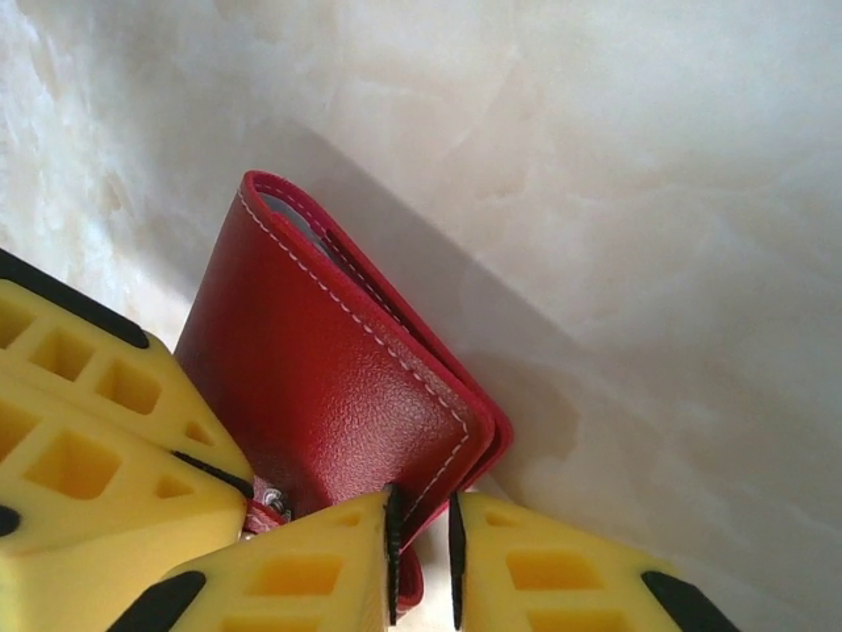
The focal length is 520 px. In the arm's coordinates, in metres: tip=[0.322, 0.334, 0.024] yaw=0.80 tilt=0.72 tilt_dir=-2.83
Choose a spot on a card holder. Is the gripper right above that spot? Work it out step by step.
Card holder: pixel (329, 382)
Spot straight below the gripper: (424, 517)
Error right in the picture ~ -0.019 m
Error up in the picture ~ 0.023 m
Picture right, in the arm's axes = (cos(yaw), sin(yaw)) = (cos(0.80), sin(0.80)) = (0.697, 0.717)
Picture up, in the arm's axes = (-sin(yaw), cos(yaw)) = (-0.717, 0.697)
Move = error right * picture right + error up * picture up = -0.019 * (0.697, 0.717) + 0.023 * (-0.717, 0.697) = (-0.030, 0.002) m
Target = tip + move = (0.322, 0.334) + (-0.030, 0.002) = (0.292, 0.336) m
Length of the move = sqrt((-0.030)**2 + 0.002**2) = 0.030 m
Lined up (within 0.02 m)? 0.030 >= 0.02, so no
